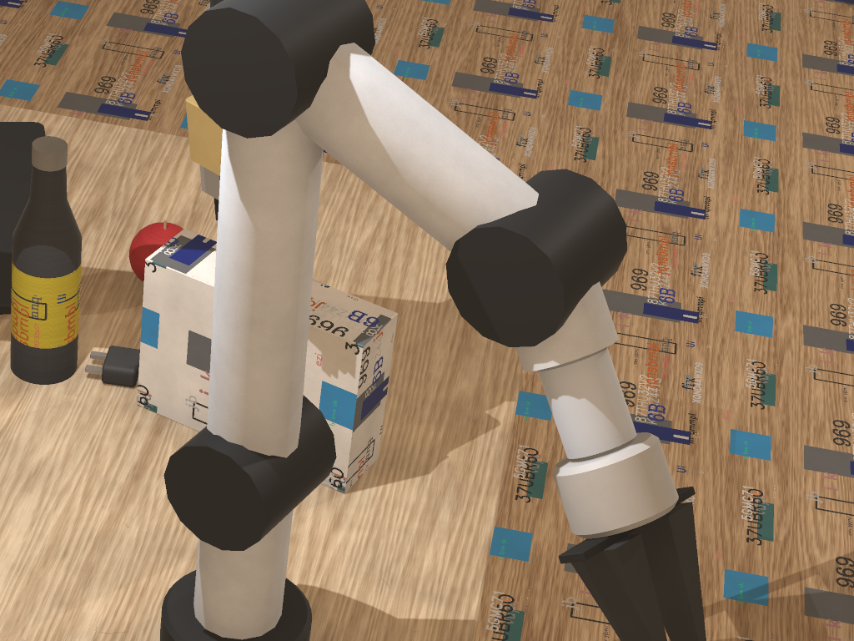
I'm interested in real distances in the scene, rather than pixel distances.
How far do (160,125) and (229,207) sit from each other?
2137mm

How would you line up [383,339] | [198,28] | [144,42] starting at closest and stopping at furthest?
[198,28] < [383,339] < [144,42]

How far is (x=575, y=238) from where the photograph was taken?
144.9 cm

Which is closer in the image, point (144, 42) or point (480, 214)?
point (480, 214)

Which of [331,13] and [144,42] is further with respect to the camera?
[144,42]

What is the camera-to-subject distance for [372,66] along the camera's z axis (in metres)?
1.433

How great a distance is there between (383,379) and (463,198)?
0.466m

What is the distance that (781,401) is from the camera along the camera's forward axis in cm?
315.0

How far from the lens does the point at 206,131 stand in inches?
66.61

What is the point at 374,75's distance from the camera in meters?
1.428

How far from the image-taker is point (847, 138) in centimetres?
383.5

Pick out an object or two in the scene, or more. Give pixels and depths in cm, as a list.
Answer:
- bottle [46, 273]: 190.8 cm

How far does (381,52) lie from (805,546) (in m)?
1.388

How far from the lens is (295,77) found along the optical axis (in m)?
1.383

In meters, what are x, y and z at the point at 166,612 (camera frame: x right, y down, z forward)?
(-0.201, 0.225, 1.699)

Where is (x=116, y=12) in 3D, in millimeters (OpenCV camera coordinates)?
(-550, -545, 3894)

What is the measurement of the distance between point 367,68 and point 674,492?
0.353 meters

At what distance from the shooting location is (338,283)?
7.113 feet
